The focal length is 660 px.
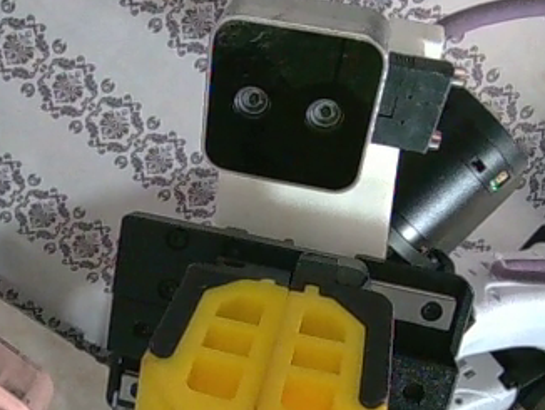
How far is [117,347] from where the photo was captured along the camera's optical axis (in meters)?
0.191

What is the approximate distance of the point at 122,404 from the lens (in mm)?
201

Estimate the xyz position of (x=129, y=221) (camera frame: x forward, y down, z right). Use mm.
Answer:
(183, 5, -40)

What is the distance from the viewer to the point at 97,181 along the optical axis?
0.706m

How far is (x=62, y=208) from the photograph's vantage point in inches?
28.04

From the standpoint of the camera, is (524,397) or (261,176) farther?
(524,397)

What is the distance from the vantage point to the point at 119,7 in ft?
2.119

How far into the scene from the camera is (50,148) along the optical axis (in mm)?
687

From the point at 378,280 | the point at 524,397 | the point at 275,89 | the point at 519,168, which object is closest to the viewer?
the point at 275,89

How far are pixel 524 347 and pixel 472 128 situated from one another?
0.296 meters

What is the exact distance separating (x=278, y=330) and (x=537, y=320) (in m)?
0.326

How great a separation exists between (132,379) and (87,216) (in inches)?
21.50

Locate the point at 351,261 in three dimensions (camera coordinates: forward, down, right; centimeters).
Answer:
(18.6, 1.6, 2.2)

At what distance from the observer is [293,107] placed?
0.558 ft

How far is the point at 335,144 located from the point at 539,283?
0.293 m

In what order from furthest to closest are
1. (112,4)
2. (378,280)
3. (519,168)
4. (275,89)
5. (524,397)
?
(112,4) → (524,397) → (519,168) → (378,280) → (275,89)

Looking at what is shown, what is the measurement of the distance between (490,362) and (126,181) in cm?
41.4

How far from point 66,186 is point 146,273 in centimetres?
55.3

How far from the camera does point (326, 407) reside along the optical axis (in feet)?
0.429

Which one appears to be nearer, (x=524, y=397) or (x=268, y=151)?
(x=268, y=151)

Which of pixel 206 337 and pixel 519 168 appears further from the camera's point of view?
pixel 519 168

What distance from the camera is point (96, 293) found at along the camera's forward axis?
75.4 cm

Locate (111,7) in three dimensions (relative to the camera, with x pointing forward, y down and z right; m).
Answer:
(0.645, -0.191, -0.157)
